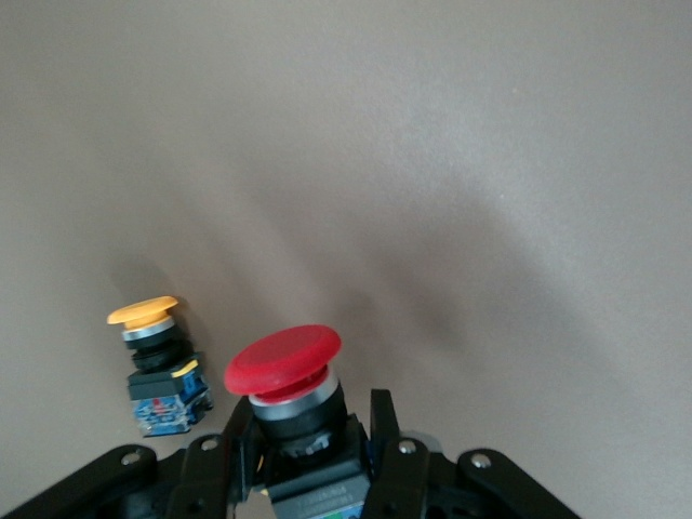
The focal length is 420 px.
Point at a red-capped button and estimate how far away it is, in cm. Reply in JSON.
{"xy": [292, 356], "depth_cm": 12.9}
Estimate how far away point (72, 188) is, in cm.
27.0
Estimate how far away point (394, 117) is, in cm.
22.2
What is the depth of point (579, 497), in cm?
22.8
